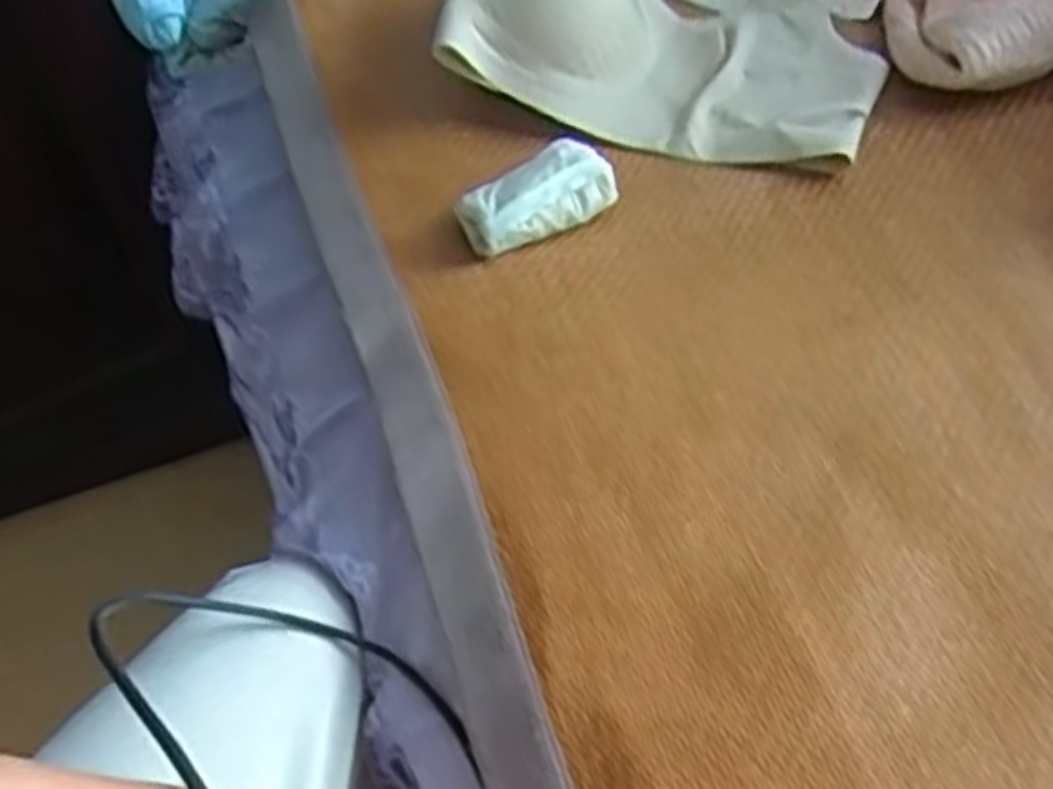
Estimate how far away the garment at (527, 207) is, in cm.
70.0
